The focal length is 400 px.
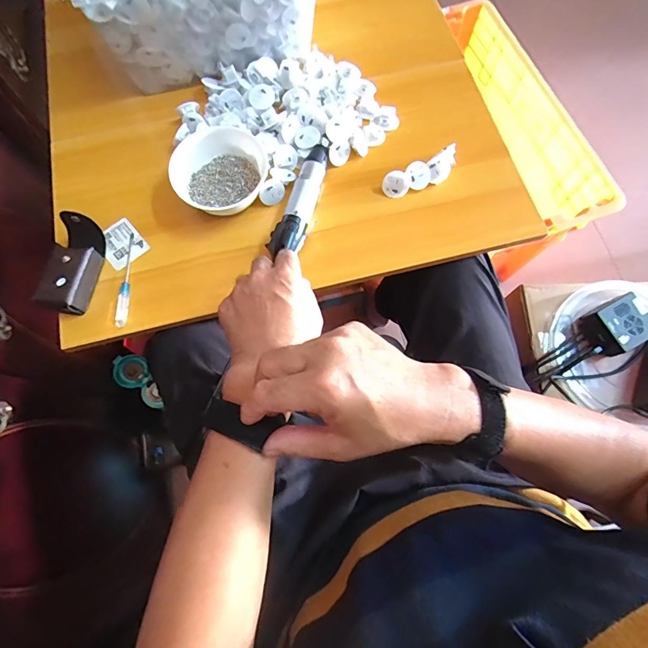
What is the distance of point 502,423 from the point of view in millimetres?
278

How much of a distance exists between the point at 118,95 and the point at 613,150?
5.122 feet

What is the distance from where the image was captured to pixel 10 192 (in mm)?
543

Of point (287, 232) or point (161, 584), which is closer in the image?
point (161, 584)

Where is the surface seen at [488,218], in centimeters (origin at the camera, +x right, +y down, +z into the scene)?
(20.9, -13.4, 50.3)

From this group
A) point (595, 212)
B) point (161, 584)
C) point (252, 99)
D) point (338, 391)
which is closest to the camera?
point (338, 391)

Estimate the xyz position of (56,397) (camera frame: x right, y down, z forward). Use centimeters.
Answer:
(-35.5, 9.7, 52.6)

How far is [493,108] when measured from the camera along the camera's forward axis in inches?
36.82

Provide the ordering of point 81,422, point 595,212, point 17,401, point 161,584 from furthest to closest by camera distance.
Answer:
1. point 595,212
2. point 81,422
3. point 17,401
4. point 161,584

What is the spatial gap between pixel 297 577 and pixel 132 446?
473 mm

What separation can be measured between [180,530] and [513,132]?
0.997 meters

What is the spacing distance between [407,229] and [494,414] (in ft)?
0.956

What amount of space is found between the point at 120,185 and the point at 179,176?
0.098 metres

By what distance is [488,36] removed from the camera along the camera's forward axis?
832mm

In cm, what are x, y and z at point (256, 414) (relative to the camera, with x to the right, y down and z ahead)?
(-4.5, 6.1, 26.9)

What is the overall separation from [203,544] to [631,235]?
118.3cm

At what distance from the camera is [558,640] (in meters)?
0.196

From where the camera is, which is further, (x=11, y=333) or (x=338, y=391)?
(x=11, y=333)

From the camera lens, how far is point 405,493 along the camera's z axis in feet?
1.373

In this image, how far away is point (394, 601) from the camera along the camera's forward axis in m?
0.259

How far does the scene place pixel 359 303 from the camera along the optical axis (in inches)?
36.07

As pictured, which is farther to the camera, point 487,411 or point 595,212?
point 595,212

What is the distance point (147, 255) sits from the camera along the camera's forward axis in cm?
48.5
